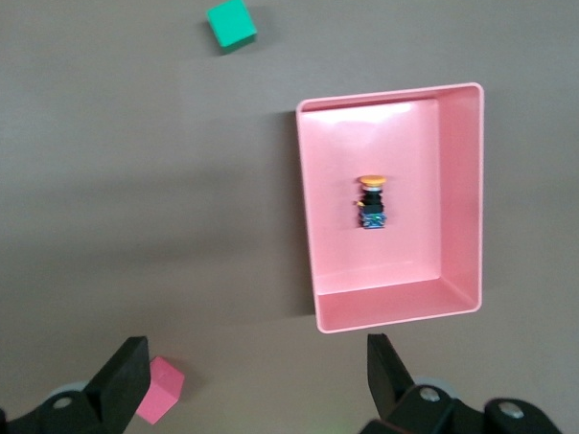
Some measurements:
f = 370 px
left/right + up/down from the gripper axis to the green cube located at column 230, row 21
2.1 in to the left; 10.2 in up.
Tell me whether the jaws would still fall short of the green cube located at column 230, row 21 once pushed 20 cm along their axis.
Yes.
